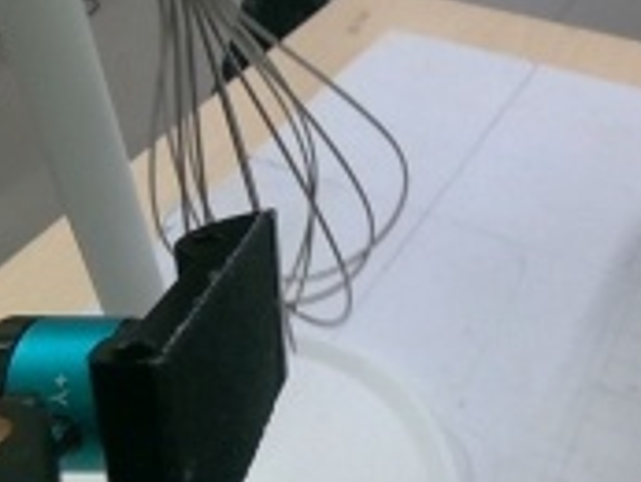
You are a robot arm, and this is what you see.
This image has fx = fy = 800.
the surface at (379, 287) z distance from camera: 445 mm
measured depth of the surface at (320, 383): 386 mm
the surface at (402, 409) distance to camera: 370 mm
the surface at (316, 383) z distance from camera: 386 mm
the surface at (9, 101) depth from viewpoint: 1818 mm
closer: the surface at (531, 309) or the surface at (364, 202): the surface at (531, 309)
